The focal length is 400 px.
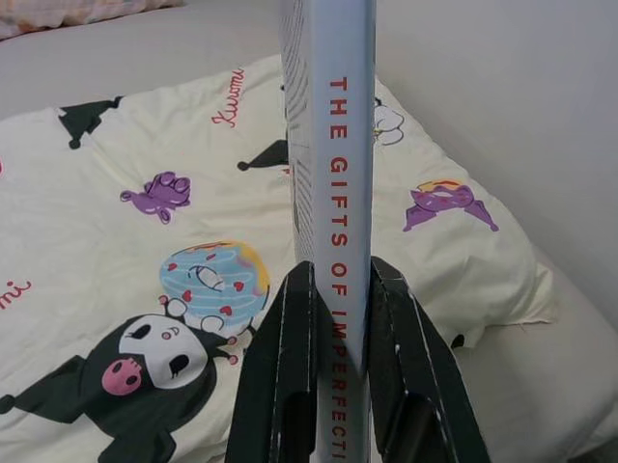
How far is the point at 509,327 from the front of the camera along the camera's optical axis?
0.493 meters

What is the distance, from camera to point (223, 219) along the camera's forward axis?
55.8cm

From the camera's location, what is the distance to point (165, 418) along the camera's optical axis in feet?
1.289

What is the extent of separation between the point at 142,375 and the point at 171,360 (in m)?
0.031

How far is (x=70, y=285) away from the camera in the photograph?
0.483m

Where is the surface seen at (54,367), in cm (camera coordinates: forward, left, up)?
(41.1, 26.7, -14.3)

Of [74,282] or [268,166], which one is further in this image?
[268,166]

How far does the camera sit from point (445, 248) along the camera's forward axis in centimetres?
47.7

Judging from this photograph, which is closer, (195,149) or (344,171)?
(344,171)

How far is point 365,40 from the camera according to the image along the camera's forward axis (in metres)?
0.072

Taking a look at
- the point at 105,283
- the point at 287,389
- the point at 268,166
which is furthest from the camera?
the point at 268,166

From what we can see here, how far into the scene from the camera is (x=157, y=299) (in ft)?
1.507

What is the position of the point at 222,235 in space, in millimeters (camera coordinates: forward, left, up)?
(534, 120, -7)

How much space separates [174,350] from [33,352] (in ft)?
0.501

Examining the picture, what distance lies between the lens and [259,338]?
0.076 metres

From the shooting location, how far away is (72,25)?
1182mm

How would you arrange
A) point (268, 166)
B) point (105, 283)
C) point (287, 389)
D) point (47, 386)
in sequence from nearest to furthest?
1. point (287, 389)
2. point (47, 386)
3. point (105, 283)
4. point (268, 166)

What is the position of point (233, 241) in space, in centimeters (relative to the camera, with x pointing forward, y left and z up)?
(51.4, 10.2, -1.4)

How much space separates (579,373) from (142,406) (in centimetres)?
48.8

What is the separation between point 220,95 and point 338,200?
2.321ft

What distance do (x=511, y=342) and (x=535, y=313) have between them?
5.0 centimetres

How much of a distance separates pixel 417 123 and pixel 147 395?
0.547 metres

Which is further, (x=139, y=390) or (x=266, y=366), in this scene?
(x=139, y=390)
